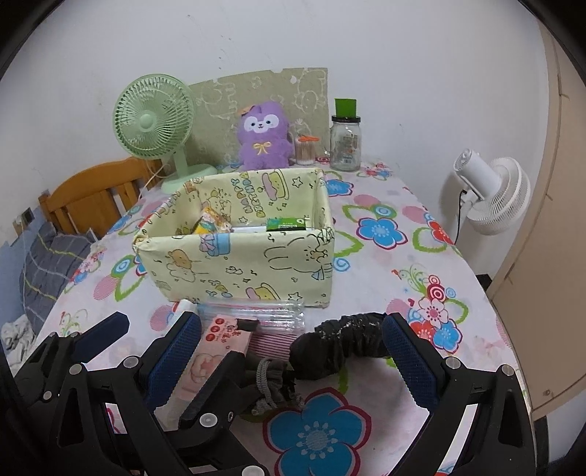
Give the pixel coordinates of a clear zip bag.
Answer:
(253,311)

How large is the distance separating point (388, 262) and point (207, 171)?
512 mm

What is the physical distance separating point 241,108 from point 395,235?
0.539 m

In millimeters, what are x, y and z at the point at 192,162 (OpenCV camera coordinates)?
(-319, -288, 645)

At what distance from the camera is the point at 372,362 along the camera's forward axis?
0.177m

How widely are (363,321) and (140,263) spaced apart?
0.336 m

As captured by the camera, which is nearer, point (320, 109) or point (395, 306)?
point (395, 306)

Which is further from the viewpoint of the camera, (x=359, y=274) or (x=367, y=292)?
(x=359, y=274)

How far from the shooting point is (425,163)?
622mm

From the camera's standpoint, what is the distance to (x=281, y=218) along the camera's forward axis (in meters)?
0.304

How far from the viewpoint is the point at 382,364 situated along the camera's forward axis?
17.4 cm

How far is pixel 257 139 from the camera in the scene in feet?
1.632

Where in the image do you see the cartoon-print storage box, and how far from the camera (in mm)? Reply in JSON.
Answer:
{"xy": [234, 256], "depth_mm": 184}

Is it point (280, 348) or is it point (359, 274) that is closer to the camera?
point (280, 348)

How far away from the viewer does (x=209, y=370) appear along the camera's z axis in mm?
140

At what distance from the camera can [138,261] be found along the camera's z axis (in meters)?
0.313

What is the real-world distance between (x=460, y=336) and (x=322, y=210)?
0.199 meters

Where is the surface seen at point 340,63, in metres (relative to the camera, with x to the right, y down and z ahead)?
(0.135, -0.517, 0.450)

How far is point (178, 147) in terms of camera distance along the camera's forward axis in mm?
444

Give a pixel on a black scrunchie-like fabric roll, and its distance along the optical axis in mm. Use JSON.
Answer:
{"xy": [341, 348], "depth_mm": 161}
